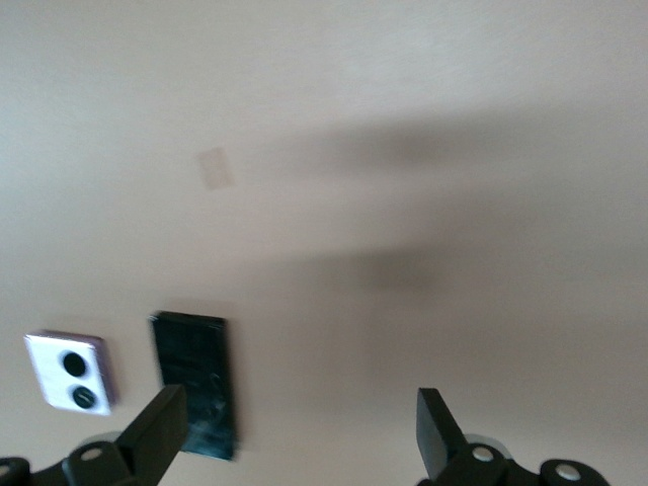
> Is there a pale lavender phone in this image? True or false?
true
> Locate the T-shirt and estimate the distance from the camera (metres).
This photo doesn't show any T-shirt.
